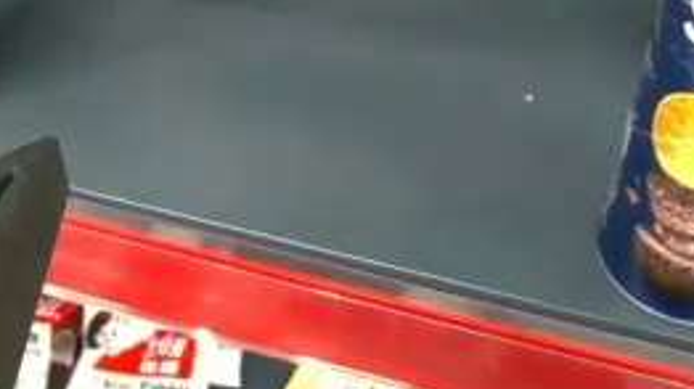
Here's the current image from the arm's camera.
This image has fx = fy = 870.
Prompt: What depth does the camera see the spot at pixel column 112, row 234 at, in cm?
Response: 35.0 centimeters

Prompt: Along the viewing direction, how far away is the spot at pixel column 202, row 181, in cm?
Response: 36.2 centimeters

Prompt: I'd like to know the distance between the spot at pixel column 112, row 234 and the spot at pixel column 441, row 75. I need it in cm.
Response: 16.0 centimeters

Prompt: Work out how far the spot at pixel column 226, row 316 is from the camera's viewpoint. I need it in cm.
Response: 34.7 centimeters

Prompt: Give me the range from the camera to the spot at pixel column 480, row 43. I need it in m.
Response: 0.413 meters

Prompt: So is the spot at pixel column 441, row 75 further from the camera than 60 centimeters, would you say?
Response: No

